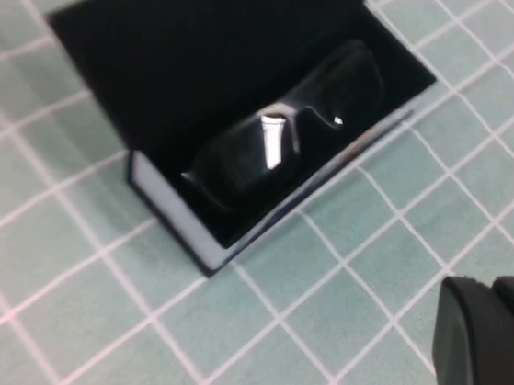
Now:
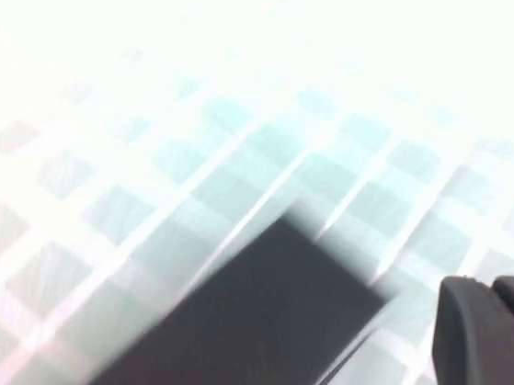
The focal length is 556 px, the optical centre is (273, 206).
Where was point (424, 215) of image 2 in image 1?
[498, 70]
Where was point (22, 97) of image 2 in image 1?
out of view
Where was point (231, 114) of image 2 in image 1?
out of view
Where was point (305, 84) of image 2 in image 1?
out of view
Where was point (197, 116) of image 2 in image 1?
out of view
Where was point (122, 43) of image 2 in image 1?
out of view
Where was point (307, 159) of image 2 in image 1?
out of view
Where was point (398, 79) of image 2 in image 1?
out of view
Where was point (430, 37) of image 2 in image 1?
out of view
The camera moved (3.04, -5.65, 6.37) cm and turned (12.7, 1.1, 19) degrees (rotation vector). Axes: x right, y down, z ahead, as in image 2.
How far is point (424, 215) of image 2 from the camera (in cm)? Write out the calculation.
Match in image 1: (498, 70)
Lens distortion: small
With the camera's turn undone = (498, 70) rotated by (-12.7, -1.1, -19) degrees = (443, 134)
Parallax in y = 134 - 215 = -81 px
Pixels from centre = 134 - 206 = -72 px
Depth = (focal length * move down - pixels from centre * move ahead) / parallax = (556 * (-5.65) - (-72) * 6.37) / (-81) = (-3141.4 - (-458.64)) / (-81) = -2682.76 / (-81) = 33.1 cm
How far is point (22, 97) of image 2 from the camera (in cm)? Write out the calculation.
Match in image 1: out of view, so can't triangulate
Depth: about 35.4 cm
